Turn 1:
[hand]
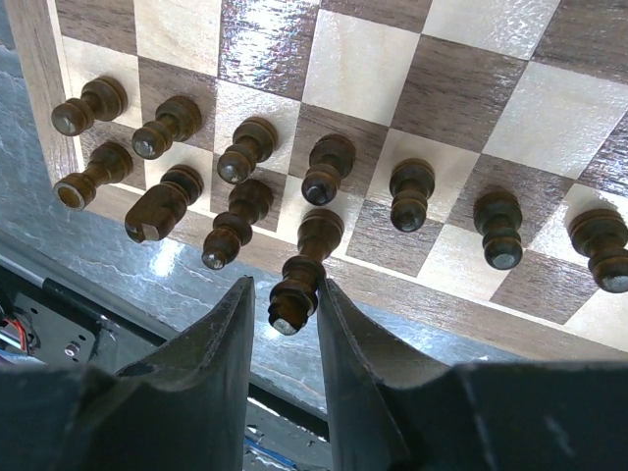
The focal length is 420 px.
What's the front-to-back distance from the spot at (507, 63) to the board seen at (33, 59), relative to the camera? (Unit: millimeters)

34 mm

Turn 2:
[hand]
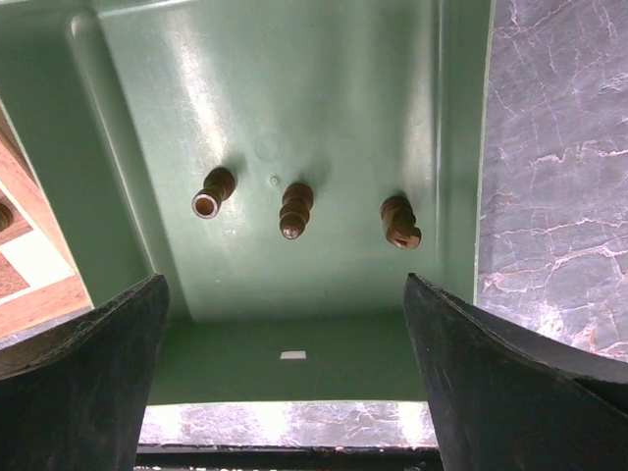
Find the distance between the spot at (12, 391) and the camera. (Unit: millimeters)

65 mm

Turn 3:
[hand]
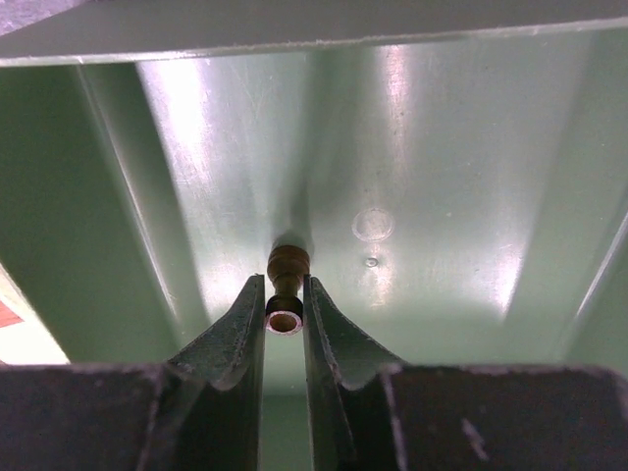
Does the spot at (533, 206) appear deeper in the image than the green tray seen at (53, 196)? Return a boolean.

true

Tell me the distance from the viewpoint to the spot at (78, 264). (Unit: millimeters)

118 mm

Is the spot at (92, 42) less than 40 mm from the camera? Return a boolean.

false

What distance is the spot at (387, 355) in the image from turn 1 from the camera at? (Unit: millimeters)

81 mm

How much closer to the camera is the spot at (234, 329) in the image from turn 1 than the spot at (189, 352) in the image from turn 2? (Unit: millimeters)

159 mm

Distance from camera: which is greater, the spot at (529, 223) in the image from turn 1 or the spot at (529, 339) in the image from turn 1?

the spot at (529, 339) in the image from turn 1

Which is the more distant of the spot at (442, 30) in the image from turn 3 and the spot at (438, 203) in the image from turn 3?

the spot at (438, 203) in the image from turn 3

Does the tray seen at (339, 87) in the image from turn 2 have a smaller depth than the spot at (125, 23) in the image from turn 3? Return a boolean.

false

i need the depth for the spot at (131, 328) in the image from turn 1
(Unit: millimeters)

304 mm

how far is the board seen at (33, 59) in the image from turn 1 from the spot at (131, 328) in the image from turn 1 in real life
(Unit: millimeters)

203 mm

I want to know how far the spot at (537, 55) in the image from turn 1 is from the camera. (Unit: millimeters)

119 mm

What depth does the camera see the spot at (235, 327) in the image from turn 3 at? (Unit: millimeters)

97 mm

